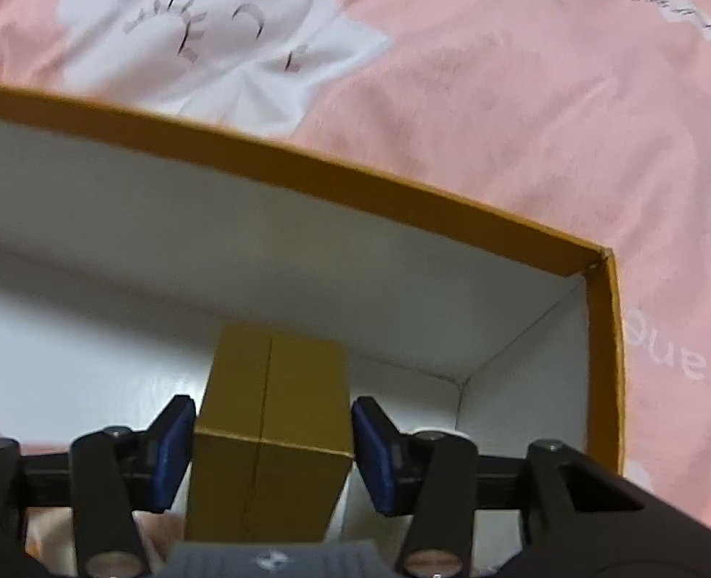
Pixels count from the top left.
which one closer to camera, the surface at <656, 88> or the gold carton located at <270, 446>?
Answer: gold carton located at <270, 446>
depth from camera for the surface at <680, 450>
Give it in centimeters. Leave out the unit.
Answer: 18.8
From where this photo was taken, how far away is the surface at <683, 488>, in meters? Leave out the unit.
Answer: 0.185
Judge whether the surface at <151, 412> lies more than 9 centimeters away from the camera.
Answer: yes
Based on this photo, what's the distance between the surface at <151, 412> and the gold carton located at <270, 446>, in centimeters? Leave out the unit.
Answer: 10.6
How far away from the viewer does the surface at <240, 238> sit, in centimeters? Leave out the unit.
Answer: 17.8
